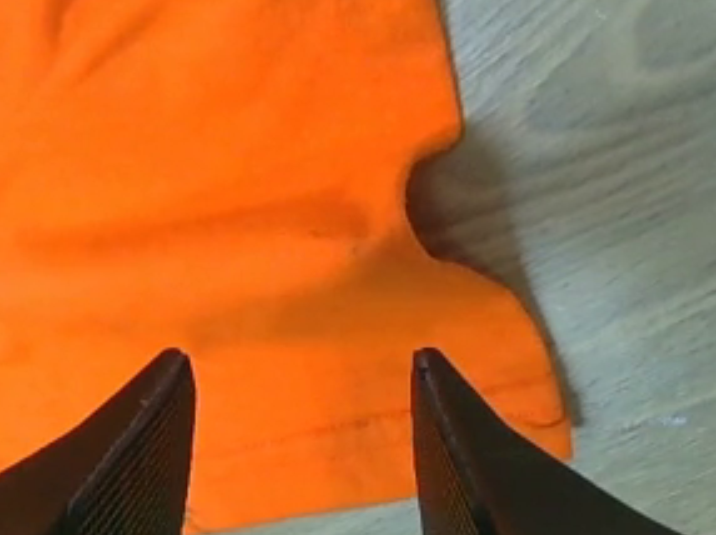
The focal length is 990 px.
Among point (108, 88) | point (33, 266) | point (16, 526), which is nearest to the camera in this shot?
point (16, 526)

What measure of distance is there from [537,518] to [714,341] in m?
0.119

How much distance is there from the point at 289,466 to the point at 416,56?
0.101 metres

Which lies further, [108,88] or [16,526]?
[108,88]

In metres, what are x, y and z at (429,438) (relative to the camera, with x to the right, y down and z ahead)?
(0.009, 0.022, 0.125)

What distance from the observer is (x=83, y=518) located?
3.42 inches

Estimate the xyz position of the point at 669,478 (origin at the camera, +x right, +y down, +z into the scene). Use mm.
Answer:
(64, 43, 203)

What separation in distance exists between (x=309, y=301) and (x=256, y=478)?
0.163ft

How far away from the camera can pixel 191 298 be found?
0.223m

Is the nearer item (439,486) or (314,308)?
(439,486)

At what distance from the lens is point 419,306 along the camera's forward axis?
0.206 metres

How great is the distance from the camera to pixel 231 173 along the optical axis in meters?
0.211

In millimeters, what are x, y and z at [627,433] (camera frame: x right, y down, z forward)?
(55, 34, 203)

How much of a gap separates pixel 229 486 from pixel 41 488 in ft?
0.489

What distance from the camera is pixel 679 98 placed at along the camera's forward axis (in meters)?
0.179

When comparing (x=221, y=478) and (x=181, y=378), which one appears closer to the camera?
(x=181, y=378)

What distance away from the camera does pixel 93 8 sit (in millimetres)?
208

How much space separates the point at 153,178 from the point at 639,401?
0.373 feet

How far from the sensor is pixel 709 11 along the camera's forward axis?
17.2 cm

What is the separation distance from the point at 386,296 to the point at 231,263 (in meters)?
0.036

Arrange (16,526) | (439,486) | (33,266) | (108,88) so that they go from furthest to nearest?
(33,266)
(108,88)
(439,486)
(16,526)

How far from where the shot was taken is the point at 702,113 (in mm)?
178

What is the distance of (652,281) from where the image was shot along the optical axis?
0.628 feet
